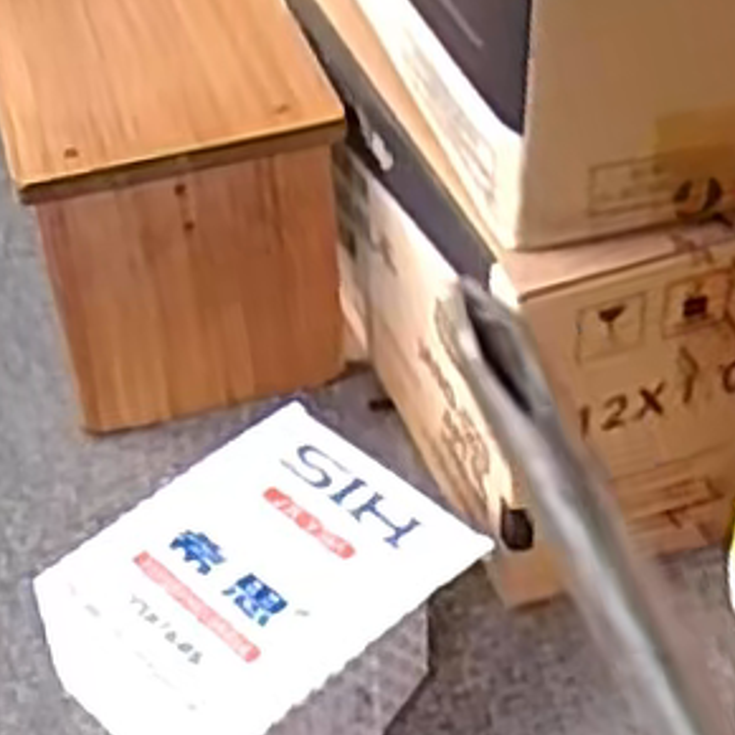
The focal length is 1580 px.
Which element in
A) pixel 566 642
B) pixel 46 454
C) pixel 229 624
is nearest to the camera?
pixel 229 624

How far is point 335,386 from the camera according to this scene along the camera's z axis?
3.466 feet

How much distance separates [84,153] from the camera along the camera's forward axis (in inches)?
35.21

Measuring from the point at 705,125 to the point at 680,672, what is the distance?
1.011 feet

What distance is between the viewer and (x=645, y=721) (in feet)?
2.870

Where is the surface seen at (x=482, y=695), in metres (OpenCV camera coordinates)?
(0.062, 0.178, 0.881)

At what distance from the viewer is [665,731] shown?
87.1 centimetres

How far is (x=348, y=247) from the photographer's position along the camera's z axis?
1012mm

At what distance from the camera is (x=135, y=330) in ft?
3.218

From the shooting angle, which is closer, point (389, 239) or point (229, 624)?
point (229, 624)

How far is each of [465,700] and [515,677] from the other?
32 millimetres

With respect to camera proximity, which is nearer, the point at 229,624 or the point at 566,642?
the point at 229,624

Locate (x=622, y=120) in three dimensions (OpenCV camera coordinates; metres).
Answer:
(0.117, -0.114, 0.741)

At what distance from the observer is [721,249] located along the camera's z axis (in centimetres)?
79.0

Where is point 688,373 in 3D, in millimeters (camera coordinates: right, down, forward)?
(164, 3, 835)

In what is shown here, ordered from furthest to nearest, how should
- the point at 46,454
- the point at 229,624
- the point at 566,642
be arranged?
the point at 46,454 → the point at 566,642 → the point at 229,624

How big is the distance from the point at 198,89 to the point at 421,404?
0.237m

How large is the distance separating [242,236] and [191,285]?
4.5 centimetres

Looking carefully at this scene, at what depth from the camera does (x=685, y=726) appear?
0.871 m

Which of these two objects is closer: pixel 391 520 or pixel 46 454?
pixel 391 520

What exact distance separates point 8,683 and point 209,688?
0.162m

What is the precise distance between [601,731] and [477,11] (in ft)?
1.276

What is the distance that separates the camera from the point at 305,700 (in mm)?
782
